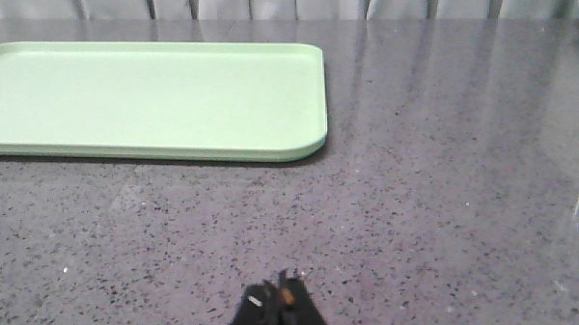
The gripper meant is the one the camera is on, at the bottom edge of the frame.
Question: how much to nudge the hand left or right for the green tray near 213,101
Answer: For the green tray near 213,101: 5 centimetres to the left.

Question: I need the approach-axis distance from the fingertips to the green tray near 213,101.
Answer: Roughly 32 centimetres.

